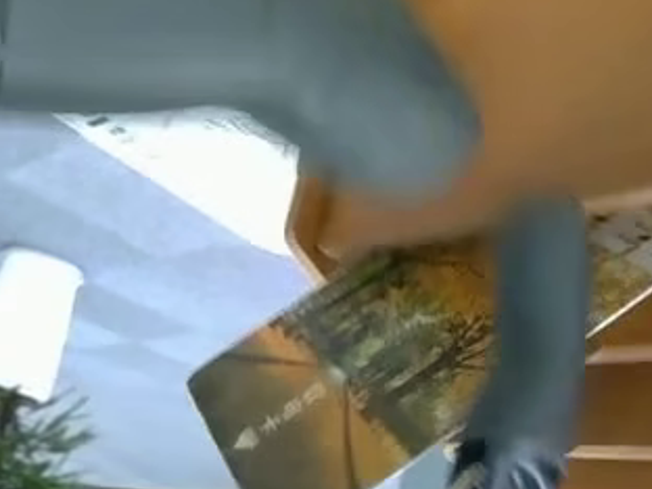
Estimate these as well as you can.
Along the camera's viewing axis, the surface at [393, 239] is 157mm out.
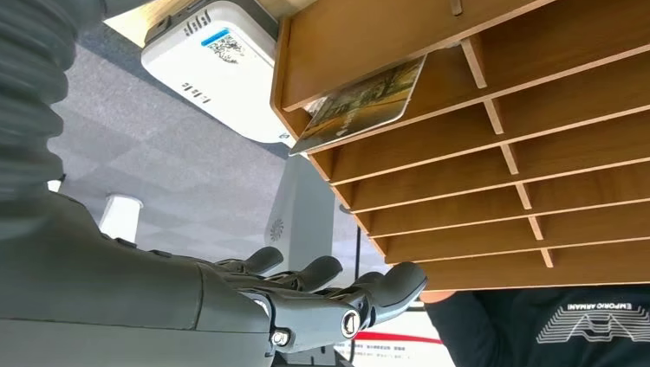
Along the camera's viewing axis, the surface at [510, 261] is 237mm out.
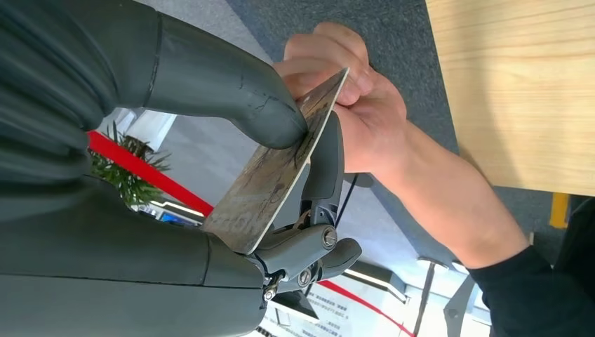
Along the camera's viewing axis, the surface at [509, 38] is 231mm out.
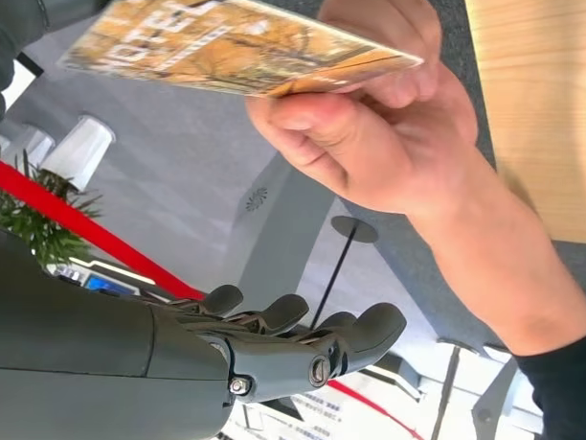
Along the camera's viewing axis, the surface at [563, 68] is 259mm out.
